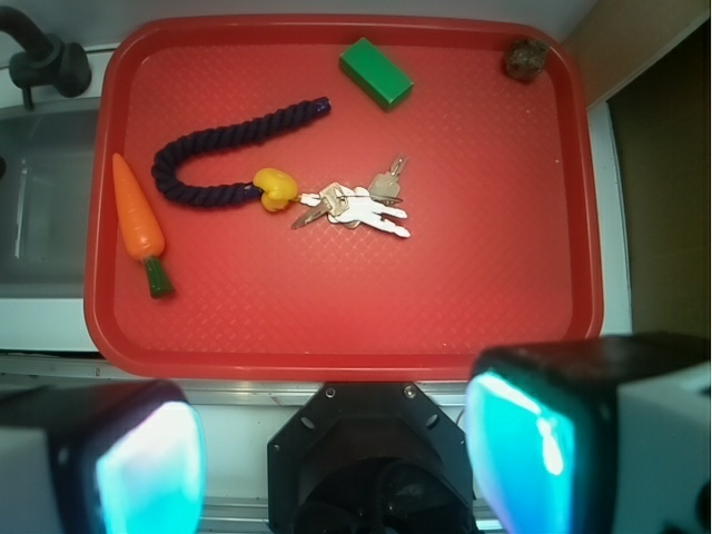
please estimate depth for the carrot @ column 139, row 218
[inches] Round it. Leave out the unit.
11
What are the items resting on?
A red textured tray
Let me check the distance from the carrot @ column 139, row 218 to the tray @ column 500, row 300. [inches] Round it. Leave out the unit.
12
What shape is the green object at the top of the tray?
It is a rectangular block.
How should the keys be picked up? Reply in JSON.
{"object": "keys", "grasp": "pinch the attached dark rope or the bunch of keys from above", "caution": "lift slowly, as the rope and keys can swing"}
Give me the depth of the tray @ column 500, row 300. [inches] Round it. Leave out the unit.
12
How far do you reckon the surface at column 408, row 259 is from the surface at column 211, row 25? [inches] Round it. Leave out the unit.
10
